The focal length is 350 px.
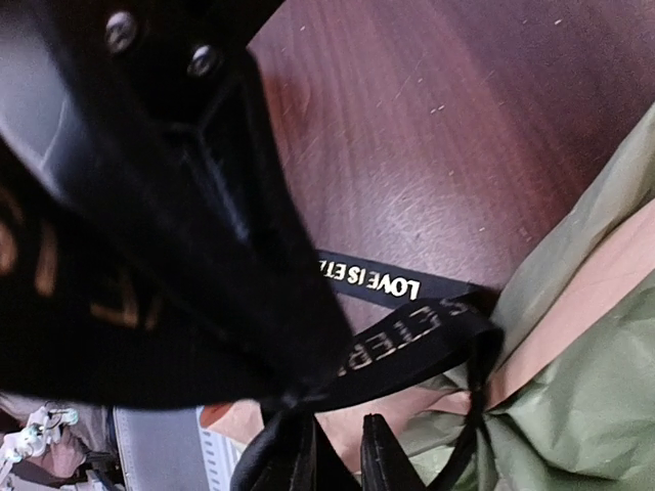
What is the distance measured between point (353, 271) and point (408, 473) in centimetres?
16.2

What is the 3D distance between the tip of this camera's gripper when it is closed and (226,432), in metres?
0.052

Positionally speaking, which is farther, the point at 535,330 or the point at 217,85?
the point at 535,330

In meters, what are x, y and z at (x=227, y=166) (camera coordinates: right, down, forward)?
(-0.021, -0.015, 0.066)

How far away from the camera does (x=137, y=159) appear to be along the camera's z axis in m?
0.034

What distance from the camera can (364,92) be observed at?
237mm

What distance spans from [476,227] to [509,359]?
84 mm

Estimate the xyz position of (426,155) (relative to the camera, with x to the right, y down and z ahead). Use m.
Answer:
(0.055, -0.052, 0.197)

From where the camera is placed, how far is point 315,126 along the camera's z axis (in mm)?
267

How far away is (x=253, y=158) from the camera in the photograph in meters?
0.063

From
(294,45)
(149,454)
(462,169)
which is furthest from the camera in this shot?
(149,454)

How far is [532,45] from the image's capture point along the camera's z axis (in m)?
0.155

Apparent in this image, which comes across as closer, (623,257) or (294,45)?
(623,257)

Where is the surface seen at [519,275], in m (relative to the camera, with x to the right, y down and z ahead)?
(0.066, 0.011, 0.110)

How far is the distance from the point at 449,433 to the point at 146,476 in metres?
0.575

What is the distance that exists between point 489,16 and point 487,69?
4.3 cm

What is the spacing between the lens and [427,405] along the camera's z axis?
0.116 m

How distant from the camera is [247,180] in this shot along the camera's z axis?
0.204 ft

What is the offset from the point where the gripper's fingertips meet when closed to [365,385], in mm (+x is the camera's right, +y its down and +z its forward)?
(9, -10, 11)

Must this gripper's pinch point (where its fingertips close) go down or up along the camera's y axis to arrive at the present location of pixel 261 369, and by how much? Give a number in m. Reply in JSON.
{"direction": "up", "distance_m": 0.038}

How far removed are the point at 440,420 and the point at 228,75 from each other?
124 mm

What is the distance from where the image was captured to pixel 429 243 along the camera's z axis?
18.8cm

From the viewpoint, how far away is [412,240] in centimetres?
19.5

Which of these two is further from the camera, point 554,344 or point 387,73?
point 387,73

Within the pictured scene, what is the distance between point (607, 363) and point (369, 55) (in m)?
0.247

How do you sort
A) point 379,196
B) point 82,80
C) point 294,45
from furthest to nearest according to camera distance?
point 294,45, point 379,196, point 82,80

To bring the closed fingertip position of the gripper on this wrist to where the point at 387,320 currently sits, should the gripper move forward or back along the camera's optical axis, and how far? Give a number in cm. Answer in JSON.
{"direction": "forward", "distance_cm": 4.2}
